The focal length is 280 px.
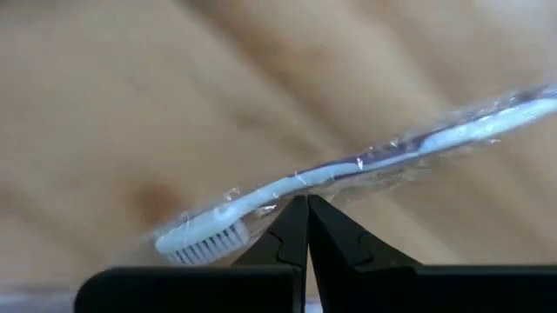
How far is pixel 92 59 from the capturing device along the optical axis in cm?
9.8

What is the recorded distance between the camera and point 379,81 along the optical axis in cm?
11.0

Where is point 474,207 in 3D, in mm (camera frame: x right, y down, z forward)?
(81, 22, 118)

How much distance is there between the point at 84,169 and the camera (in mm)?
100

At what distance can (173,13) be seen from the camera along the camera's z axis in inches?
3.92

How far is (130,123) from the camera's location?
0.101 m

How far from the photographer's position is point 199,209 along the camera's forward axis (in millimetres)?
106

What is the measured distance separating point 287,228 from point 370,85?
67 mm

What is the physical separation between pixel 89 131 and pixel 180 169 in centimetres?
3.4

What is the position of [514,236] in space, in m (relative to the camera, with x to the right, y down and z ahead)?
(0.100, 0.035, 0.121)

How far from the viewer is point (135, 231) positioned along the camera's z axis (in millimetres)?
104

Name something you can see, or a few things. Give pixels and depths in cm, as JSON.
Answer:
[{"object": "purple-handled toothbrush", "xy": [349, 169], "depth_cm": 11.0}]

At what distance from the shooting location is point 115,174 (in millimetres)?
102

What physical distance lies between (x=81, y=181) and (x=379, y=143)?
11.2 centimetres

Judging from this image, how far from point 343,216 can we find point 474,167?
0.072 meters

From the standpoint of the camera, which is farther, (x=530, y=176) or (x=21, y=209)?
(x=530, y=176)
